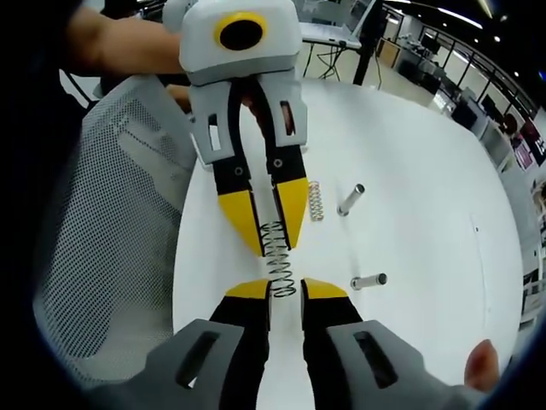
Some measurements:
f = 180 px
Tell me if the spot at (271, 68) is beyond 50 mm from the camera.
yes
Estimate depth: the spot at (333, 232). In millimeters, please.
214 mm
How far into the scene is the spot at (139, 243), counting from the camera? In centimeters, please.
18.9 cm
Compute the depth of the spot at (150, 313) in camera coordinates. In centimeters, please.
16.6 cm
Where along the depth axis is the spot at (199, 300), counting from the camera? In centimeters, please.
16.7 cm
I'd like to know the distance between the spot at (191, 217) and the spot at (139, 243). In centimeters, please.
9.0 cm
